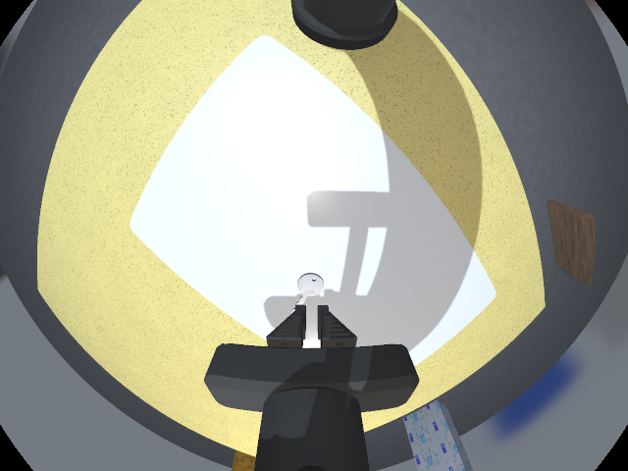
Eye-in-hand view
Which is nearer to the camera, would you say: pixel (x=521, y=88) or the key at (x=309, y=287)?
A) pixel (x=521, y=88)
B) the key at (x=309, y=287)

B

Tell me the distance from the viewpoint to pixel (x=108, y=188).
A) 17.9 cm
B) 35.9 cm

A

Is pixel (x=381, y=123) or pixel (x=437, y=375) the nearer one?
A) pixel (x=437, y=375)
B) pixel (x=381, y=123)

B

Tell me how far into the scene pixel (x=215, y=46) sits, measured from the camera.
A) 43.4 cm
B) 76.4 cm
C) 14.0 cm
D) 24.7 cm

C

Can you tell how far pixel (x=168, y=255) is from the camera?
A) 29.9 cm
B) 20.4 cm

B

